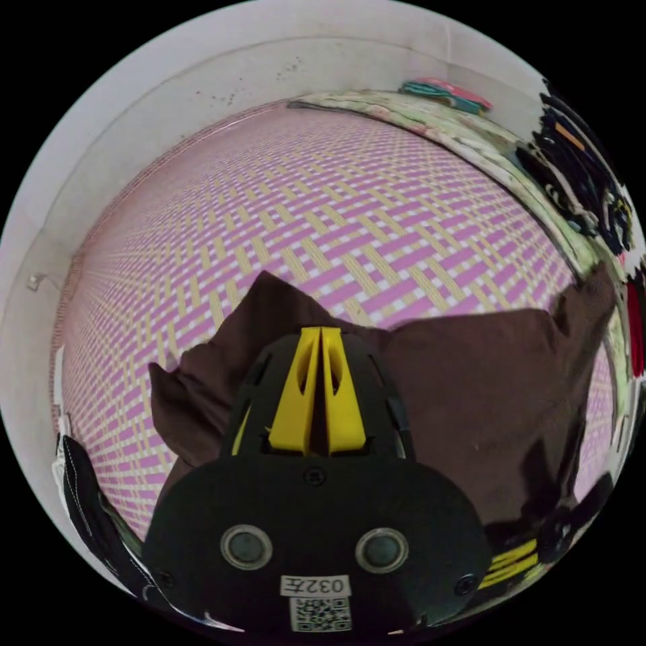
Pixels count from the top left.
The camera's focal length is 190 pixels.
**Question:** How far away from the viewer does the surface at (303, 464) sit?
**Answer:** 4.9 centimetres

